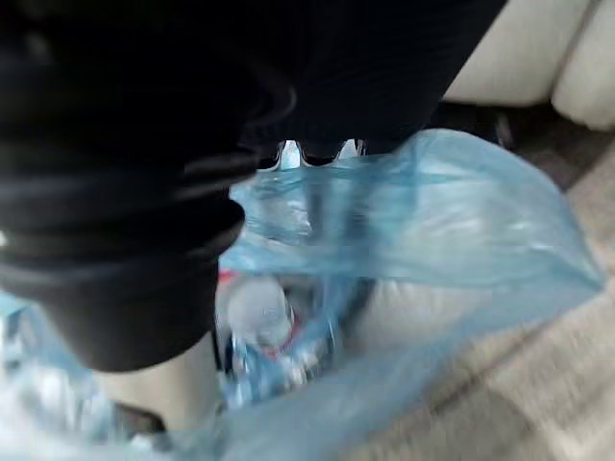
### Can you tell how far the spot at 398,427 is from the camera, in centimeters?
27.4 cm

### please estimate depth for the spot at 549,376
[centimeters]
27.2 cm

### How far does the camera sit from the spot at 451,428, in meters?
0.267 m

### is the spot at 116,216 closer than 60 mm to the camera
Yes

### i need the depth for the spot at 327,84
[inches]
2.5 in

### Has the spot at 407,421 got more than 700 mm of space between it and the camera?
No

